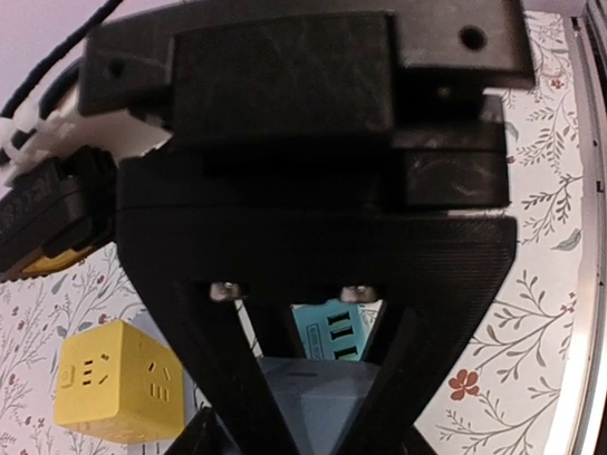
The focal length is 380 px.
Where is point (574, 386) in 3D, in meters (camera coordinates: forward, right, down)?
(0.165, 0.153, 0.089)

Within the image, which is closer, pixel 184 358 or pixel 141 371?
pixel 184 358

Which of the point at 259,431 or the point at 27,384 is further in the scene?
the point at 27,384

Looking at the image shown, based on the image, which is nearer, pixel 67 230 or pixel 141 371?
pixel 67 230

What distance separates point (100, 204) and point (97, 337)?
0.448ft

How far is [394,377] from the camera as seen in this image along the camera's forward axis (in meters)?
0.06

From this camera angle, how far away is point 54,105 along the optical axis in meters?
0.08

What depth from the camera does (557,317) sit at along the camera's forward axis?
0.626ft

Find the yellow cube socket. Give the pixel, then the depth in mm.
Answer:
(113, 377), 173 mm

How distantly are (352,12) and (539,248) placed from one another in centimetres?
24.0

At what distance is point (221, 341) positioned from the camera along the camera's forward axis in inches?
2.56

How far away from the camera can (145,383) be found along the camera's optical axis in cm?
18.9

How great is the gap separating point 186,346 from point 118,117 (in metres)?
0.06

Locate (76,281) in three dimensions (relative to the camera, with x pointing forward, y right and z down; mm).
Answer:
(381, -260, 62)

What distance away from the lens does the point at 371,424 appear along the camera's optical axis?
0.07m

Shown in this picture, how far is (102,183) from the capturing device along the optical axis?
9.8cm

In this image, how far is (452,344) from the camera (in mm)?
58

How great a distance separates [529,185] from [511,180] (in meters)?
0.01
